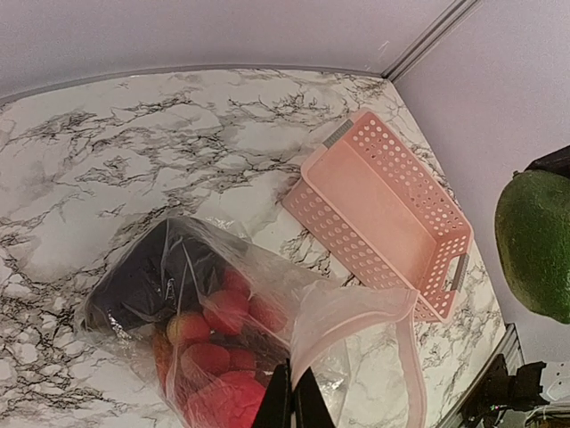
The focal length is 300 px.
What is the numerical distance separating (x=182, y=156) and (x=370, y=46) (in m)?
0.487

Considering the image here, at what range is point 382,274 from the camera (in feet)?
1.235

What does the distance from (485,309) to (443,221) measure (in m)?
0.257

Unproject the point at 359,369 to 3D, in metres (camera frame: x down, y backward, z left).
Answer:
(0.204, -0.370, -0.094)

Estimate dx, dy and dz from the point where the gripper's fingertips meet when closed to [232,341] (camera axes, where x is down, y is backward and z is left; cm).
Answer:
(3.8, -11.9, 4.5)

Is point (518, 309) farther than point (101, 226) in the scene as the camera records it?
Yes

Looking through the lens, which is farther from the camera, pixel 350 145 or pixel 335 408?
pixel 350 145

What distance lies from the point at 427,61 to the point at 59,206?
2.607 feet

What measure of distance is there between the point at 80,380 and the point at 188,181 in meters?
0.267

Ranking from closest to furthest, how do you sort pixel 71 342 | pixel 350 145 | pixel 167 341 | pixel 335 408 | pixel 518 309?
pixel 167 341, pixel 71 342, pixel 335 408, pixel 350 145, pixel 518 309

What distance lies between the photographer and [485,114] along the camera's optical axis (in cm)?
54.9

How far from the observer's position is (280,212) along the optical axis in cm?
40.4

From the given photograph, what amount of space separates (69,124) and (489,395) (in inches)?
33.14

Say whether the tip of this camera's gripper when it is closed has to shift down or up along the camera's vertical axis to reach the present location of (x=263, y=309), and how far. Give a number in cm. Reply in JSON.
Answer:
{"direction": "down", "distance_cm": 2.0}

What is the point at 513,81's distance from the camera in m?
0.472

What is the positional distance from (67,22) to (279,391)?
45.2cm

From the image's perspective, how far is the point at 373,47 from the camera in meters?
0.588

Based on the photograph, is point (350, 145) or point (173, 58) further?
point (350, 145)

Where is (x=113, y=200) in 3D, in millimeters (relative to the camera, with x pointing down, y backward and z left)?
(-23, -310, 207)

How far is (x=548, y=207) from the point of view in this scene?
109 mm

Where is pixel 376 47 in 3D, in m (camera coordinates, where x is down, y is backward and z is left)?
(-0.391, -0.588, -0.194)

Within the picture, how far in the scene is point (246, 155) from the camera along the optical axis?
41.3 cm

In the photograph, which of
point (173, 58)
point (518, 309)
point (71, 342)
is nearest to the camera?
point (71, 342)

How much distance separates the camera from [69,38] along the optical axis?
10.95 inches

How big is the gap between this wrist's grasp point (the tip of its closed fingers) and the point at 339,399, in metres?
0.304

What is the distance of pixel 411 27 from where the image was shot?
0.546 metres

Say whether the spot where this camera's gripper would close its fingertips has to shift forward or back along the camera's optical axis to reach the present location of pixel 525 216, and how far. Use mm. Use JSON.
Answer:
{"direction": "forward", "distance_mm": 25}
